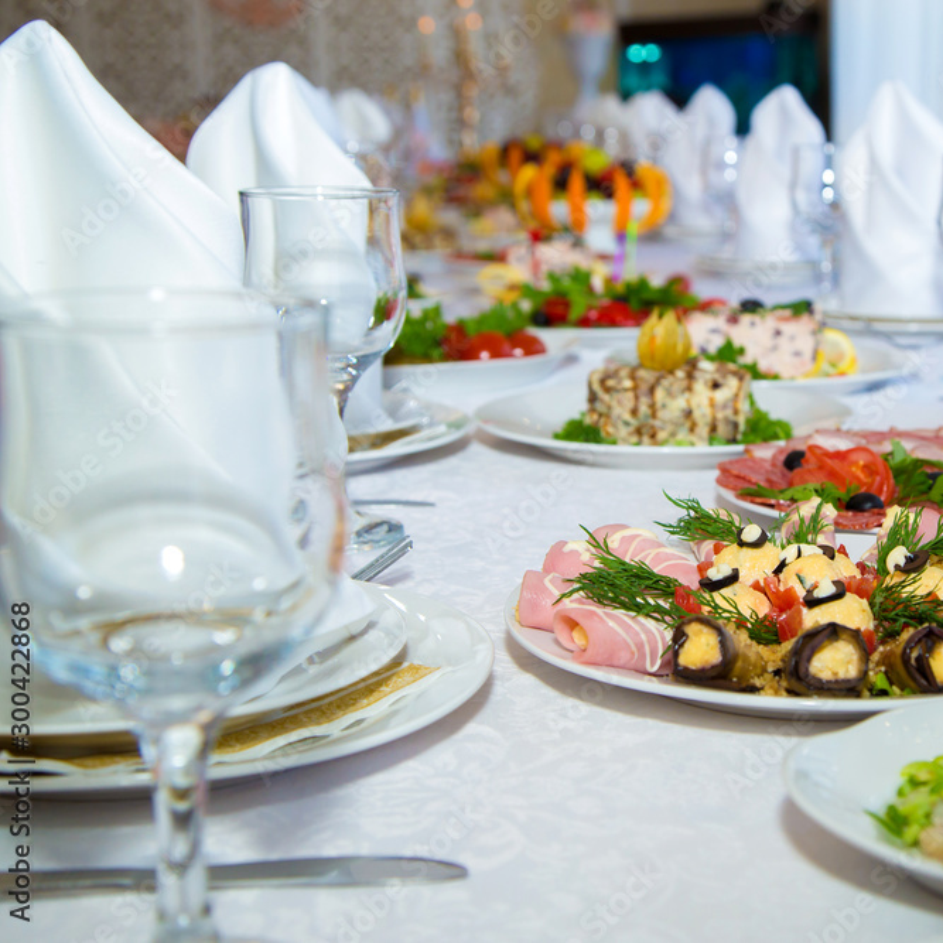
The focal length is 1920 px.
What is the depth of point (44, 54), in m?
0.955
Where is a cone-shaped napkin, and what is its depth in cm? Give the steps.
Position in the image: (898, 212)
Edge pixels: (892, 82), (904, 314)
Apparent size = sqrt((904 - 892)**2 + (314 - 82)**2) = 232 px
Physical size ~ 25.3 cm
Distance = focal length * physical size / apparent size = 1920 * 25.3 / 232 = 209.4 cm
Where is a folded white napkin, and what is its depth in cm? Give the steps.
Position in the image: (290, 156)
Edge pixels: (245, 77), (392, 424)
Apparent size = sqrt((392 - 245)**2 + (424 - 77)**2) = 377 px
Physical size ~ 26.9 cm
Distance = focal length * physical size / apparent size = 1920 * 26.9 / 377 = 137.0 cm
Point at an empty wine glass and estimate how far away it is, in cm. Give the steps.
Position in the image: (335, 277)
Edge pixels: (310, 187), (400, 537)
Apparent size = sqrt((400 - 310)**2 + (537 - 187)**2) = 361 px
Physical size ~ 21.3 cm
Distance = focal length * physical size / apparent size = 1920 * 21.3 / 361 = 113.3 cm
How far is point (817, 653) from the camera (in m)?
0.886
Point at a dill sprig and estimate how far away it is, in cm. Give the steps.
Position in the image: (627, 584)
Edge pixels: (580, 573), (684, 611)
Apparent size = sqrt((684 - 580)**2 + (611 - 573)**2) = 111 px
Physical size ~ 5.6 cm
Distance = focal length * physical size / apparent size = 1920 * 5.6 / 111 = 96.9 cm
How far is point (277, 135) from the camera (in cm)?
135.7
